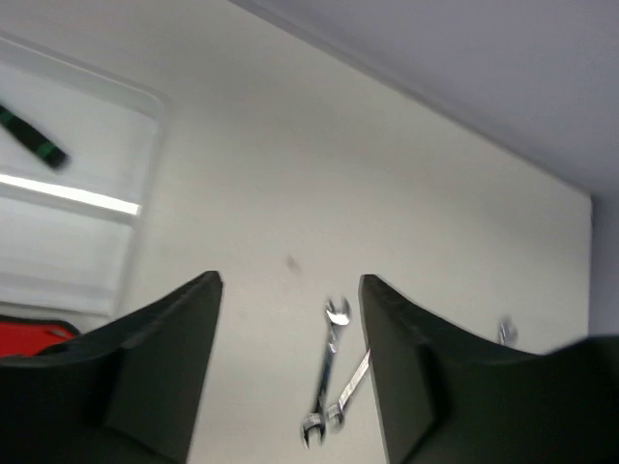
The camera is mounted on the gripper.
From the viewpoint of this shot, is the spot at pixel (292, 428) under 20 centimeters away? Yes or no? no
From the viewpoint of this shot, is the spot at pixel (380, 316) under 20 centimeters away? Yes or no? yes
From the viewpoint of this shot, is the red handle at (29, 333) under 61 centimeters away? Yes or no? yes
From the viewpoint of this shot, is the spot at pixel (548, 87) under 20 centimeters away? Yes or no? no
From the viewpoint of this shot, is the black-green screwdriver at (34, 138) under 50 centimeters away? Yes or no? yes
